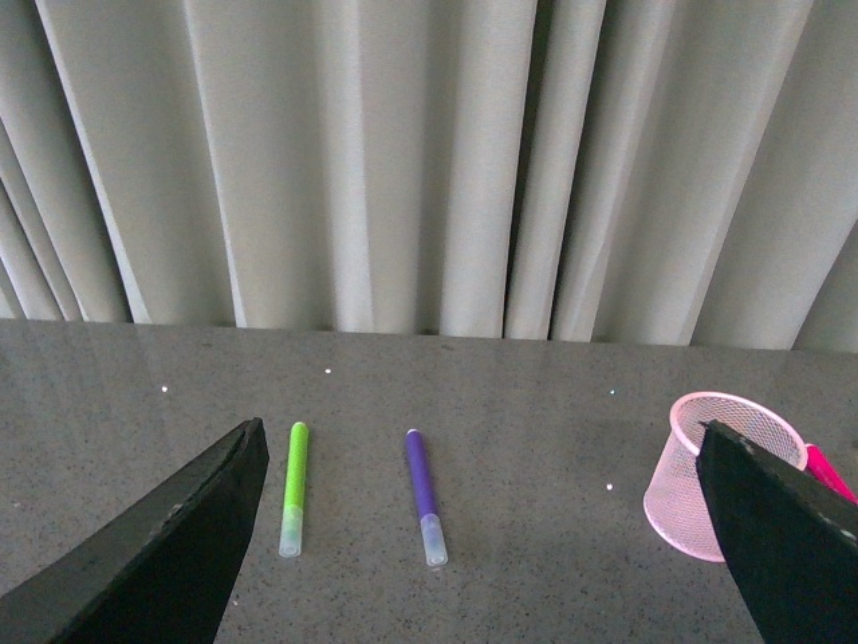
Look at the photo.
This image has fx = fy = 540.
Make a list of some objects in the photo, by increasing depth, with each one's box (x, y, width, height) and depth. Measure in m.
- purple marker: [405, 429, 43, 137], 0.389 m
- green marker: [279, 423, 29, 135], 0.391 m
- pink marker: [806, 444, 52, 60], 0.481 m
- white curtain: [0, 0, 858, 352], 0.589 m

